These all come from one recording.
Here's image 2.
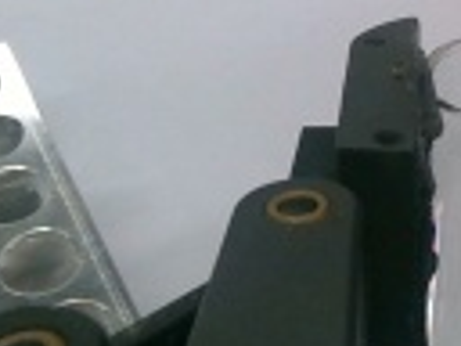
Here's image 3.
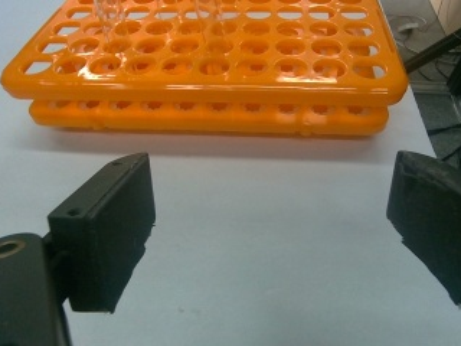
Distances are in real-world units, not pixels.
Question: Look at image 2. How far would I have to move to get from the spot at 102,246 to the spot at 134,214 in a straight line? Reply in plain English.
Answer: The distance is about 10cm.

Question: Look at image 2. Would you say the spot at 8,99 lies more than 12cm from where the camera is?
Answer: Yes

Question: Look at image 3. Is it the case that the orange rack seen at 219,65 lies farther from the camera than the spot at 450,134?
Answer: No

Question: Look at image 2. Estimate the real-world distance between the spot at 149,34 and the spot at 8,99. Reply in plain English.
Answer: roughly 14cm

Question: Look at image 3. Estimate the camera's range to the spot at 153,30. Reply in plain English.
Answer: 22cm from the camera.

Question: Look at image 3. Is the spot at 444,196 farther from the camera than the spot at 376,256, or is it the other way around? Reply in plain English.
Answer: The spot at 376,256, I'd say.

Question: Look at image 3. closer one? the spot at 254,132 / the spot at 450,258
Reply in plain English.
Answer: Looks like the spot at 450,258.

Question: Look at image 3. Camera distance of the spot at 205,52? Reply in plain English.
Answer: Roughly 20cm.

